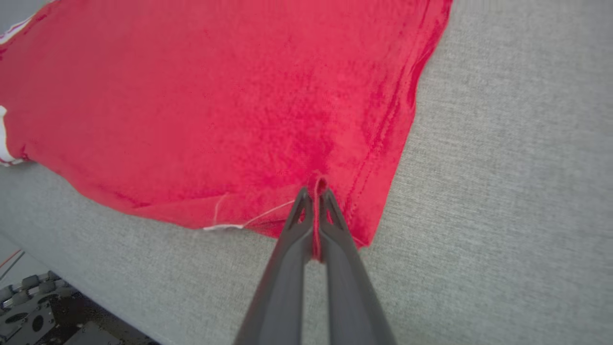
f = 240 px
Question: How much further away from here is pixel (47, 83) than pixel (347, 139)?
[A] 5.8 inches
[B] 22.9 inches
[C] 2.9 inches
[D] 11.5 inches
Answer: [C] 2.9 inches

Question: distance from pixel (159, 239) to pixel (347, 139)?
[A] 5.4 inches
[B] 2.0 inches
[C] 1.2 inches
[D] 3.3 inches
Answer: [A] 5.4 inches

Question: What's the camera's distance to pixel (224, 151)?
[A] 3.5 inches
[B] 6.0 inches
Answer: [B] 6.0 inches

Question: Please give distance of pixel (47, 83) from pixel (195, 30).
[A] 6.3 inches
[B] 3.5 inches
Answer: [A] 6.3 inches

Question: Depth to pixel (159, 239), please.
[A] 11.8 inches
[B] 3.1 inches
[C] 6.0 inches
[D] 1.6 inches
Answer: [C] 6.0 inches

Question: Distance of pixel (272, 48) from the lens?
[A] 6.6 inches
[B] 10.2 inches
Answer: [A] 6.6 inches

